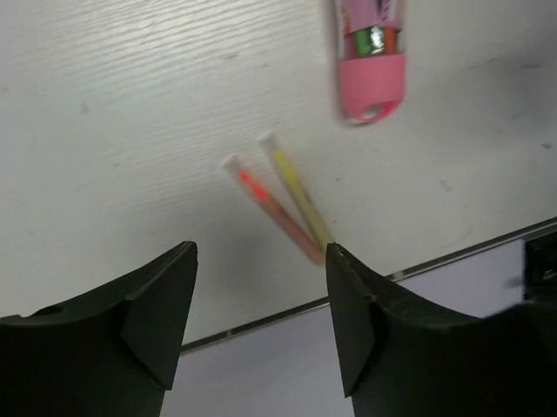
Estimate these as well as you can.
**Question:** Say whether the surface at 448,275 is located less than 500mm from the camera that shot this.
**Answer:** Yes

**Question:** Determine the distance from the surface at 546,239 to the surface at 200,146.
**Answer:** ~328mm

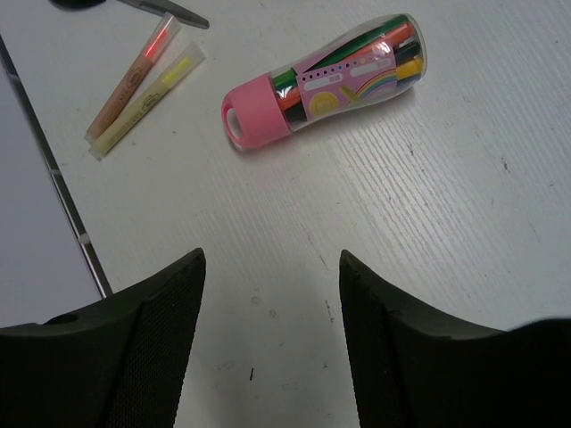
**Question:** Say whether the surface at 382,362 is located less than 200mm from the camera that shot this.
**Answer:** Yes

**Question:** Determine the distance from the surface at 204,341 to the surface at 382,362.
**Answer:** ~198mm

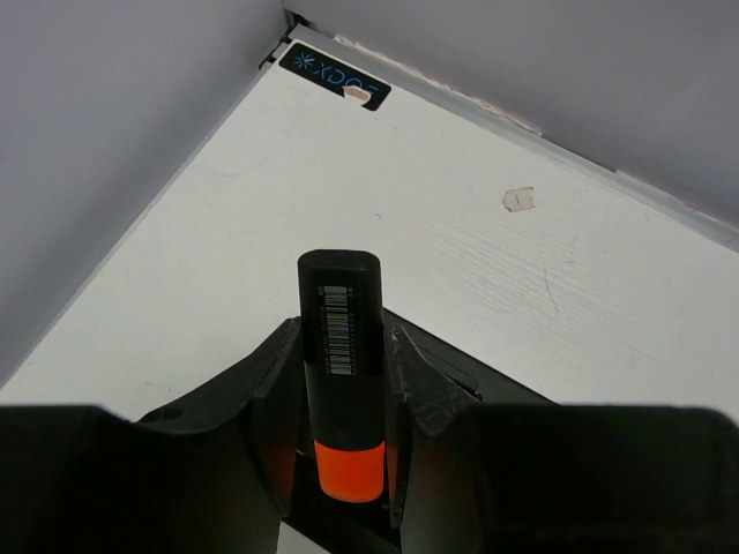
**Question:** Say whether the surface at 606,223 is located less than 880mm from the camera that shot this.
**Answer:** Yes

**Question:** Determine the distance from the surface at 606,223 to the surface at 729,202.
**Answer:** ~106mm

